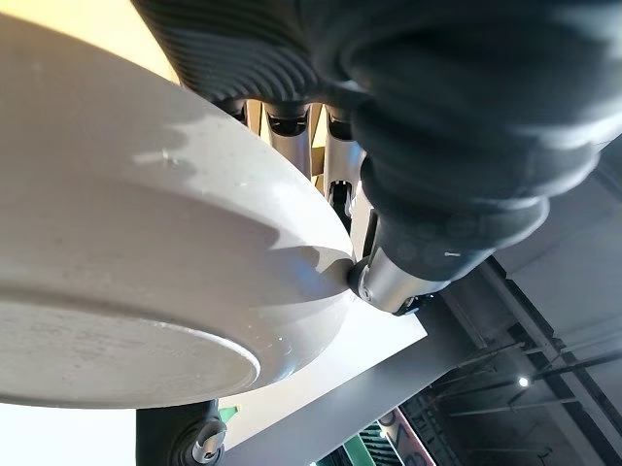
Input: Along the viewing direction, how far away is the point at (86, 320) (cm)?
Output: 7.4 cm
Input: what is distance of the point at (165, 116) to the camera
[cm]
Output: 6.2 cm
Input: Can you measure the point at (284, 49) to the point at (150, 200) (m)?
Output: 0.046 m
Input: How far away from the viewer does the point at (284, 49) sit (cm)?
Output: 7.1 cm
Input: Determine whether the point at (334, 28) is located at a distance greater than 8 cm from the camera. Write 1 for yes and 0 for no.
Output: 0
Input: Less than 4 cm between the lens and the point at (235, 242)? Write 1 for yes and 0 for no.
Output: 0
